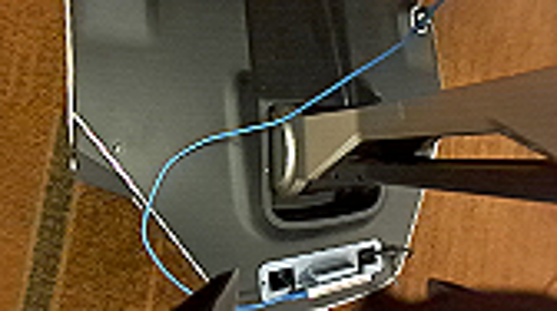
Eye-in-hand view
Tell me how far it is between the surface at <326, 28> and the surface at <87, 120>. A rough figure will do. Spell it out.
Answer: four hundred thirteen millimetres
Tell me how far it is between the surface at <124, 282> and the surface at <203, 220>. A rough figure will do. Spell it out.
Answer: three hundred eighty-six millimetres
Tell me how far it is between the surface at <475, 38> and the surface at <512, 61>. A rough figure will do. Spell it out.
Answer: two hundred forty-eight millimetres
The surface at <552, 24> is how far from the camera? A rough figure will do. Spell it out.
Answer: one thousand three hundred fifty-seven millimetres
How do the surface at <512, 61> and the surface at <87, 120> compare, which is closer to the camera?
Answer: the surface at <87, 120>
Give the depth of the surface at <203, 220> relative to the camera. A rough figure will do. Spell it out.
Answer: three hundred eighty-two millimetres
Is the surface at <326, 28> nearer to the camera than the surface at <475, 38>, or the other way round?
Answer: the surface at <326, 28>
